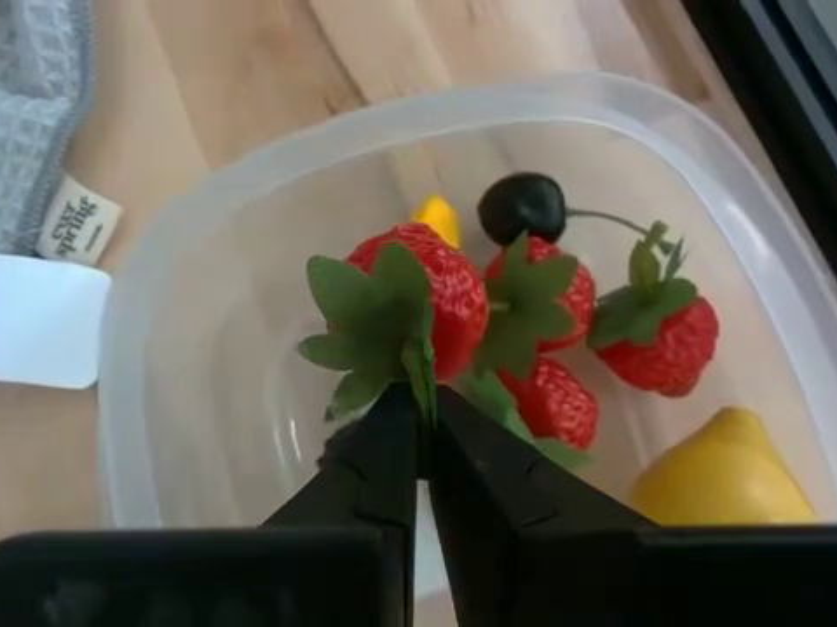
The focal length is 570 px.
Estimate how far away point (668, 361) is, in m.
0.15
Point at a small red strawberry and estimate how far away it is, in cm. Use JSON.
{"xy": [578, 296], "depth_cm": 14.4}
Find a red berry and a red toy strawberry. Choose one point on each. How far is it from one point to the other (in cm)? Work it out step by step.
Red berry: at (558, 408), depth ≈ 13.8 cm
Red toy strawberry: at (654, 328), depth ≈ 14.5 cm
Difference in the image plane ≈ 3.3 cm
Depth difference = 14.5 - 13.8 = 0.7 cm
Distance = √(difference in the image plane² + depth difference²) = √(3.3² + 0.7²) = 3.4 cm
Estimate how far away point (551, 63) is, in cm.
20.1
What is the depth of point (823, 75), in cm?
18.7
